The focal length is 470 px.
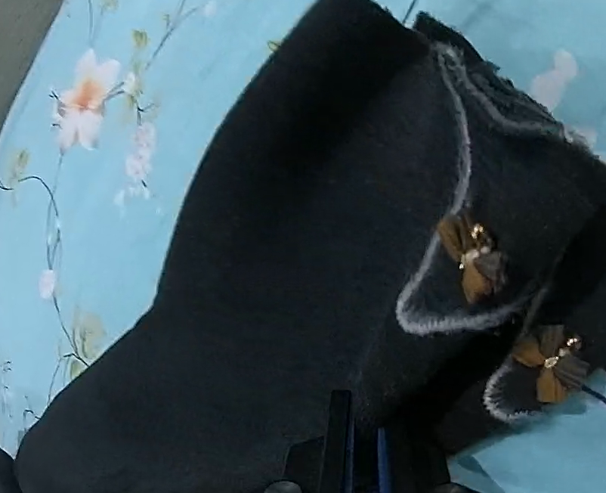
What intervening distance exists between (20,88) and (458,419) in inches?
20.30

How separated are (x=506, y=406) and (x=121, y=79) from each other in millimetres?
286

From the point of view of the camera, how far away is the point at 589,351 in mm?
77

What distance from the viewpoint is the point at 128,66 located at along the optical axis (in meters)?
0.271

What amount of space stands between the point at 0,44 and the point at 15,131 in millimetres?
134

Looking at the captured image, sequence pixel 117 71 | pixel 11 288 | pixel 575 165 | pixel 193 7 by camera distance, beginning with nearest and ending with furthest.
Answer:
pixel 575 165
pixel 193 7
pixel 117 71
pixel 11 288

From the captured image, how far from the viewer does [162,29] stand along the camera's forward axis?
24.0cm

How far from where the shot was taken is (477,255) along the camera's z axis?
0.083 meters

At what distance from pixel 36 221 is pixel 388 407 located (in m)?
0.357

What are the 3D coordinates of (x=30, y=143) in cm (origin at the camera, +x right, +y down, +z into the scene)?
(-26.5, -10.3, 38.8)

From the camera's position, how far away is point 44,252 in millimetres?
320

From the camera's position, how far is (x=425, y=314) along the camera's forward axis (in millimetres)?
91

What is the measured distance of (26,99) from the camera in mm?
403

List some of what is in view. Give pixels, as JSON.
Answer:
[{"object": "pants", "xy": [290, 239]}]

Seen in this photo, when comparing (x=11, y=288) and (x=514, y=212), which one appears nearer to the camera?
(x=514, y=212)

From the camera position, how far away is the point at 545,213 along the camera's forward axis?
0.249 feet

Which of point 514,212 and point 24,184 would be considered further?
point 24,184

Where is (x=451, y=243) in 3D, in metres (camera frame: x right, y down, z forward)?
(0.028, -0.001, 0.086)
